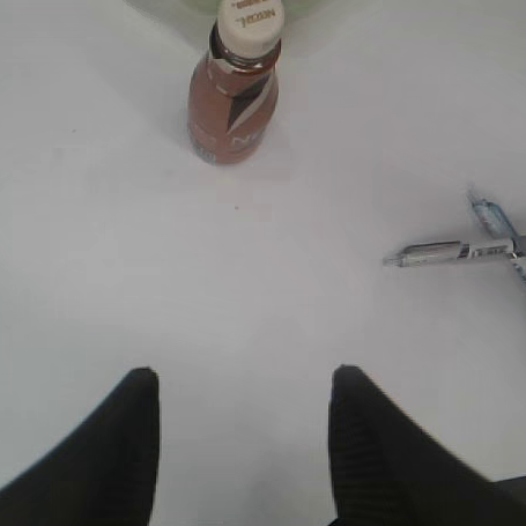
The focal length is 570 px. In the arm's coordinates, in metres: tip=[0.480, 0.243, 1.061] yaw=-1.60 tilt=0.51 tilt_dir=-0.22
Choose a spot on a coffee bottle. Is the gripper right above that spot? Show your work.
Coffee bottle: at (232, 93)
Where the gripper would land: (196, 354)
Offset right in the picture ~ 0.014 m
Offset up in the picture ~ 0.149 m
Picture right, in the arm's axes = (cos(yaw), sin(yaw)) = (cos(-1.60), sin(-1.60)) = (-0.029, -1.000)
Picture up, in the arm's axes = (-sin(yaw), cos(yaw)) = (1.000, -0.029)
Move = offset right * picture right + offset up * picture up = 0.014 * (-0.029, -1.000) + 0.149 * (1.000, -0.029) = (0.149, -0.018) m
Target = tip + move = (0.480, 0.243) + (0.149, -0.018) = (0.629, 0.225) m
Length of the move = sqrt(0.149**2 + (-0.018)**2) = 0.150 m
Lined up (within 0.02 m)? 0.150 >= 0.02, so no
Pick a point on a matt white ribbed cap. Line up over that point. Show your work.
Matt white ribbed cap: at (249, 23)
Where the gripper would land: (196, 354)
Offset right in the picture ~ 0.016 m
Offset up in the picture ~ 0.163 m
Picture right, in the arm's axes = (cos(yaw), sin(yaw)) = (cos(-1.60), sin(-1.60)) = (-0.029, -1.000)
Picture up, in the arm's axes = (-sin(yaw), cos(yaw)) = (1.000, -0.029)
Move = offset right * picture right + offset up * picture up = 0.016 * (-0.029, -1.000) + 0.163 * (1.000, -0.029) = (0.163, -0.021) m
Target = tip + move = (0.480, 0.243) + (0.163, -0.021) = (0.643, 0.222) m
Length of the move = sqrt(0.163**2 + (-0.021)**2) = 0.164 m
Lined up before moving (within 0.02 m)? 0.164 >= 0.02, so no
